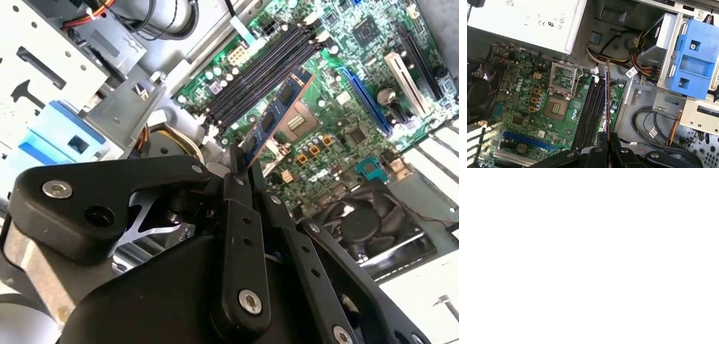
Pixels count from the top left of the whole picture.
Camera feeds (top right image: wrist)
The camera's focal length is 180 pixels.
Q1. The blue drive bracket @ (695,59) and the CPU socket @ (562,79): which of them is farther from the lens? Reply in plain English.
A1. It's the CPU socket.

Q2. Tell me how far it is between the CPU socket @ (562,79) and the blue drive bracket @ (695,59). Reply in plain English.
A2. Close to 233 millimetres.

Q3. I'd like the real length of the blue drive bracket @ (695,59), please. Reply in plain English.
A3. 81 millimetres end to end.

Q4. Does a 20 millimetres opening suffice to grasp the blue drive bracket @ (695,59) across its width?
A4. No.

